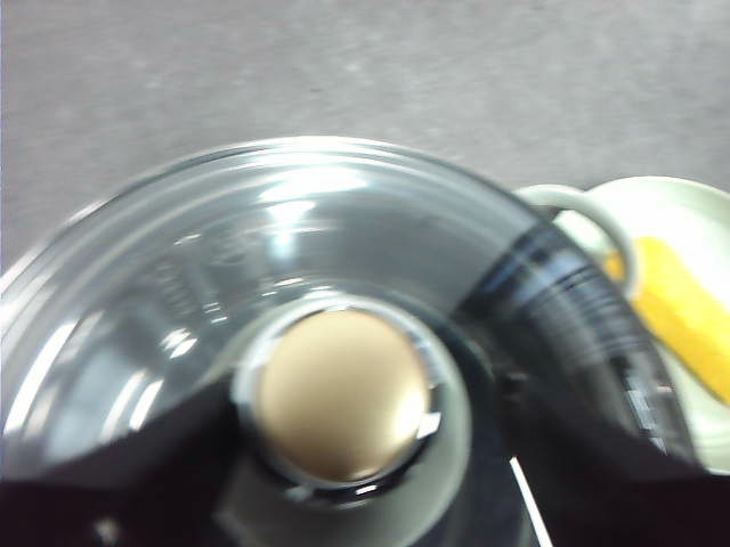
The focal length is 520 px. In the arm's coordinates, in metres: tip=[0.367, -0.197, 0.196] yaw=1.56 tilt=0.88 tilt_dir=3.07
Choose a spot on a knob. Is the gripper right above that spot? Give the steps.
Knob: pixel (342, 393)
Spot straight below the gripper: (373, 378)
Error right in the image ≈ -0.007 m
Error up in the image ≈ -0.008 m
Image right, in the arm's axes = (cos(yaw), sin(yaw)) = (cos(1.56), sin(1.56)) = (0.011, 1.000)
Image up, in the arm's axes = (-sin(yaw), cos(yaw)) = (-1.000, 0.011)
Move = error right · image right + error up · image up = -0.007 · (0.011, 1.000) + (-0.008) · (-1.000, 0.011) = (0.008, -0.007) m
New position = tip + move = (0.367, -0.197) + (0.008, -0.007) = (0.375, -0.204) m
Length of the move = √(0.008² + (-0.007)²) = 0.011 m
Lined up (within 0.02 m)? 0.011 < 0.02, so yes
